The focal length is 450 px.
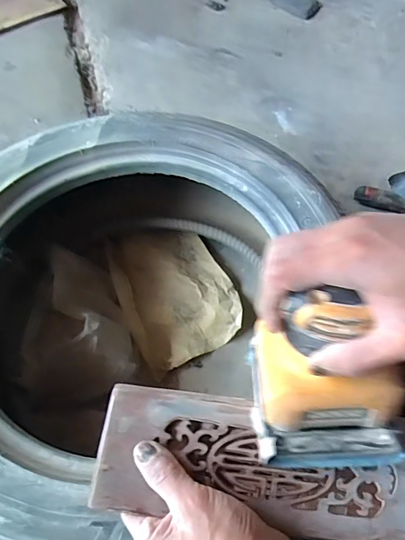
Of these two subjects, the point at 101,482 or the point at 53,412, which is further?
the point at 53,412

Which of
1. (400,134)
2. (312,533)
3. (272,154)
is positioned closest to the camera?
(312,533)

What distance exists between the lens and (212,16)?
44.69 inches

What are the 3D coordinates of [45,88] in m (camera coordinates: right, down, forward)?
(-0.333, -0.385, 1.036)

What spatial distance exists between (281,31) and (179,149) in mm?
629

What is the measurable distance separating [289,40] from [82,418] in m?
0.94

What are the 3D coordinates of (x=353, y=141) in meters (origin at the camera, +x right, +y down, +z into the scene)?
(0.313, -0.262, 0.926)

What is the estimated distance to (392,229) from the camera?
24.9 cm

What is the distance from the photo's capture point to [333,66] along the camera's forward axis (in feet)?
3.40

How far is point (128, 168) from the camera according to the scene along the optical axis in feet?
2.24

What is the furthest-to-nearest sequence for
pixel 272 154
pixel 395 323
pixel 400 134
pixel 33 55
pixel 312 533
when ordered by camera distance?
pixel 33 55
pixel 400 134
pixel 272 154
pixel 312 533
pixel 395 323

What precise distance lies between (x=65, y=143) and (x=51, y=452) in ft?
1.38

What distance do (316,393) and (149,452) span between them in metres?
0.13

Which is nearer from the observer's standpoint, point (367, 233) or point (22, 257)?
point (367, 233)

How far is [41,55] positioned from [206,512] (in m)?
1.08

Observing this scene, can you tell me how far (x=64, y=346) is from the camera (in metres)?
0.68

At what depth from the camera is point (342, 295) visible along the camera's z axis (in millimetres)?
259

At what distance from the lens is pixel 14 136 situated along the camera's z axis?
971 mm

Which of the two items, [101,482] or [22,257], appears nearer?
[101,482]

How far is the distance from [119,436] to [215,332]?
1.292 feet

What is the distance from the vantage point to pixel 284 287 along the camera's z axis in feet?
0.86

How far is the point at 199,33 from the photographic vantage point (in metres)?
1.11

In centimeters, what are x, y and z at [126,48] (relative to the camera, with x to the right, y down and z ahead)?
(-16.8, -50.1, 108.9)
